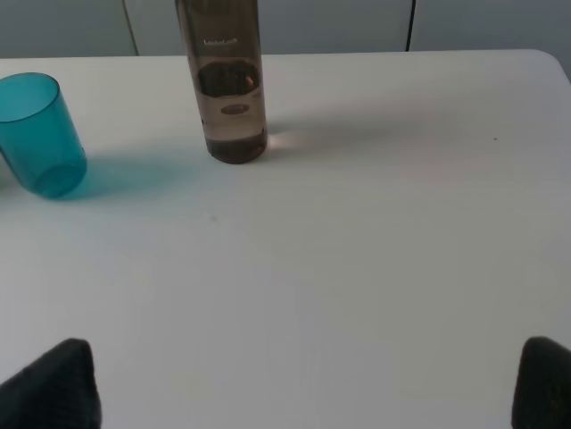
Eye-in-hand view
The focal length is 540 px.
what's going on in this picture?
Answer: a teal cup and a brownish see-through bottle stand toward the back of a white table, with two dark gripper fingers showing at the bottom corners.
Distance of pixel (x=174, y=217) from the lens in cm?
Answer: 48.1
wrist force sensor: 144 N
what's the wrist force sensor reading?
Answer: 144 N
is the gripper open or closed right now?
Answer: it's open
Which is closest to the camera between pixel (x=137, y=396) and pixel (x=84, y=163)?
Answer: pixel (x=137, y=396)
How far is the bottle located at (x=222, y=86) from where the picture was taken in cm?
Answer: 46.5
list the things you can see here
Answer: a teal cup, a brown see-through bottle, a white table and two dark gripper fingers.
